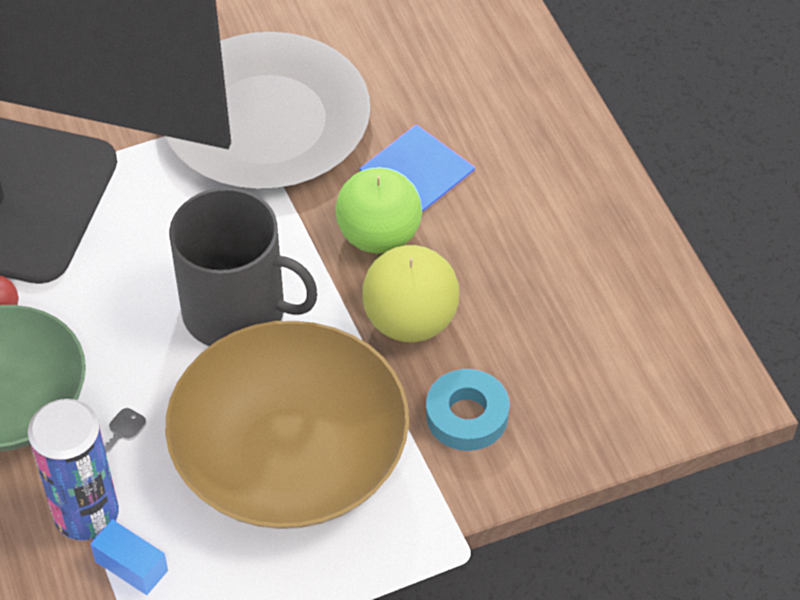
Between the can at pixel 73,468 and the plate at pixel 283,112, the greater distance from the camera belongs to the plate.
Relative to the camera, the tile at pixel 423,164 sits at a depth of 1.72 meters.
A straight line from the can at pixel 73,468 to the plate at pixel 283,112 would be 0.49 meters long.
